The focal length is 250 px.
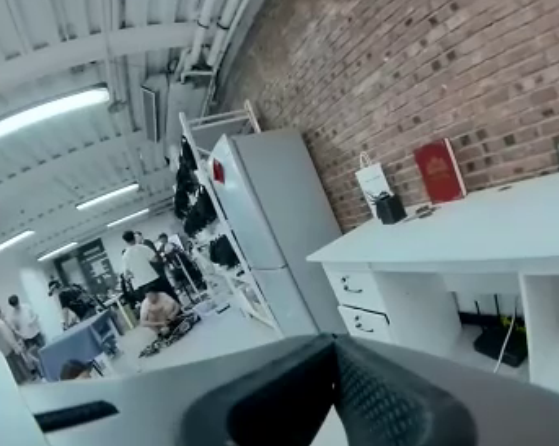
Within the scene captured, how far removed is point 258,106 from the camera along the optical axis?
2109mm

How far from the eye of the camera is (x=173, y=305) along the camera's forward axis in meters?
3.552

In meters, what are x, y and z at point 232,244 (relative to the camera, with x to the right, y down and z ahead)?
(-0.362, 0.167, 1.907)

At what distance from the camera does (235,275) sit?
2380 millimetres

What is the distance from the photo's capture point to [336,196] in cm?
168.1

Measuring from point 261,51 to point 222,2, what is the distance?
0.487 metres

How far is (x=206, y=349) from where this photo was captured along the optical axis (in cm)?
247.9

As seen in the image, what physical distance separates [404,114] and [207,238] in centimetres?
240.5

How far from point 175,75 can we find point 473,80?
105.32 inches

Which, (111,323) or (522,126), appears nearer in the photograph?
(522,126)

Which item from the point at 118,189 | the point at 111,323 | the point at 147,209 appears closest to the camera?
the point at 111,323

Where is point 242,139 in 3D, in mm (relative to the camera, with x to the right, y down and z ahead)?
(-231, -494, 1441)

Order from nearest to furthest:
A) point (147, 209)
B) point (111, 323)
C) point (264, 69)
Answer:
point (264, 69) < point (111, 323) < point (147, 209)

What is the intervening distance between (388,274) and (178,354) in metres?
2.744

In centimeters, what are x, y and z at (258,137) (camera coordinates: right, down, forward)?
(-14.0, -52.5, 149.2)

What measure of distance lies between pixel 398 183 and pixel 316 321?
3.196 ft

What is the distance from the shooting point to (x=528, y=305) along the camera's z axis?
0.369 metres

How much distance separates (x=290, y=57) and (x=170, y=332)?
3534 mm

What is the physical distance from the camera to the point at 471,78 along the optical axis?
69.0 centimetres

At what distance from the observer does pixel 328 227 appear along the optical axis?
163.4cm

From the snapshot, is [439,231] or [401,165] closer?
[439,231]

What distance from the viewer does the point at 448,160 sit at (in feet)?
2.717

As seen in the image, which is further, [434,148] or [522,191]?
[434,148]
